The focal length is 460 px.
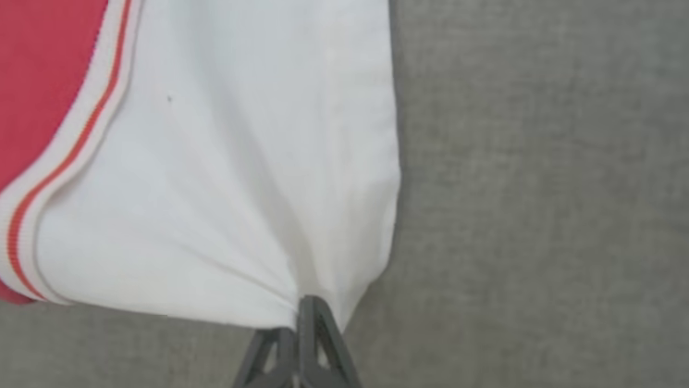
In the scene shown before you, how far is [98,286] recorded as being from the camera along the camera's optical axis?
0.433ft

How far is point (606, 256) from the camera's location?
0.134 m

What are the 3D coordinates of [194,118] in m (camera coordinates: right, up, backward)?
(-0.046, 0.023, -0.138)

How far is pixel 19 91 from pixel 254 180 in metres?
0.103

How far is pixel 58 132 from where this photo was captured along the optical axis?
14.7cm

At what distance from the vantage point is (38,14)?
160 mm

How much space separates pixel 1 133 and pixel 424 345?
0.162 m

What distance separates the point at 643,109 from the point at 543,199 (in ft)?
0.121

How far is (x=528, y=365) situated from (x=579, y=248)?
3.5 centimetres

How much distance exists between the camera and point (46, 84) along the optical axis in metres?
0.153

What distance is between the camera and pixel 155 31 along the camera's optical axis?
0.147m

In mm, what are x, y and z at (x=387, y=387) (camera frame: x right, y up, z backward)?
(13, -57, -134)

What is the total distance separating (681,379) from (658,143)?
63mm

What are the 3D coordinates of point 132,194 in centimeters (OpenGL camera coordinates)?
(-6.6, 0.0, -13.7)

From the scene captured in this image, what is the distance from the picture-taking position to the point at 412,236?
14.1 cm

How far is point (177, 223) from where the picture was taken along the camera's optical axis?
0.432ft

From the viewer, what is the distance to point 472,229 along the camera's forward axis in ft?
0.454

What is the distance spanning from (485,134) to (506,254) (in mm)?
36
